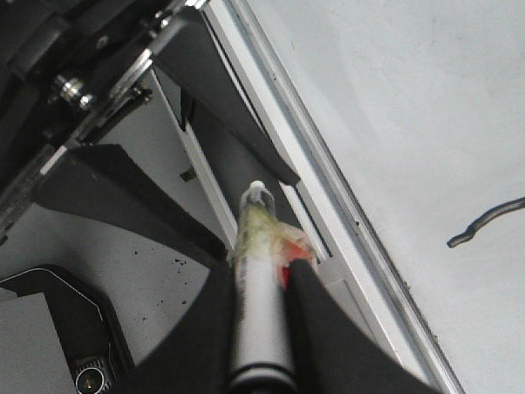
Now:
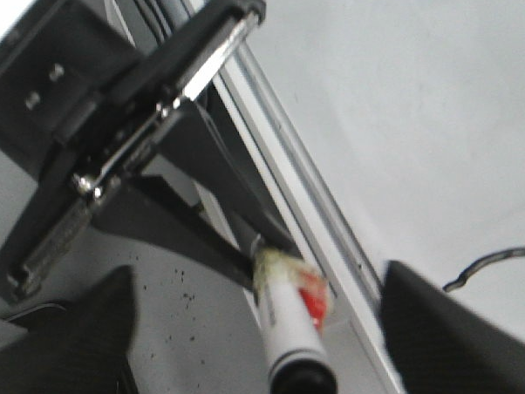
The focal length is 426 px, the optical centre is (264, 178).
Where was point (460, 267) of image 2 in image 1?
[466, 221]
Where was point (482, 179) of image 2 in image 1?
[500, 121]
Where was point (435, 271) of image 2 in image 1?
[437, 228]
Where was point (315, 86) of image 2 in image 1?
[314, 29]
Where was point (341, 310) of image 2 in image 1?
[335, 269]
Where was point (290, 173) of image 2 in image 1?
[285, 129]
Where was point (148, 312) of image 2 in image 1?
[139, 277]
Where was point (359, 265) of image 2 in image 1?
[357, 222]
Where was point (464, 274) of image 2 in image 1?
[473, 226]
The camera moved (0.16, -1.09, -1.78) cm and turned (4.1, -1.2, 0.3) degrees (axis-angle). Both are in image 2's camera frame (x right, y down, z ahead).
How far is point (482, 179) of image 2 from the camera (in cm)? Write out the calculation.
In image 1: (500, 121)
Lens distortion: small
Without the rotation = (500, 121) rotated by (-4.1, 1.2, -0.3) degrees = (510, 150)
Disparity in y = 150 - 179 = -29 px
Pixels from centre = 150 - 178 = -28 px
Depth = (focal length * move down - pixels from centre * move ahead) / disparity = (426 * (-1.09) - (-28) * (-1.78)) / (-29) = (-464.34 - 49.84) / (-29) = -514.18 / (-29) = 17.7 cm
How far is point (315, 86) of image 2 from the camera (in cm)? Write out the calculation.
In image 1: (314, 29)
Lens distortion: small
Without the rotation = (314, 29) rotated by (-4.1, 1.2, -0.3) degrees = (321, 62)
Disparity in y = 62 - 86 = -24 px
Pixels from centre = 62 - 178 = -116 px
Depth = (focal length * move down - pixels from centre * move ahead) / disparity = (426 * (-1.09) - (-116) * (-1.78)) / (-24) = (-464.34 - 206.48) / (-24) = -670.82 / (-24) = 28.0 cm
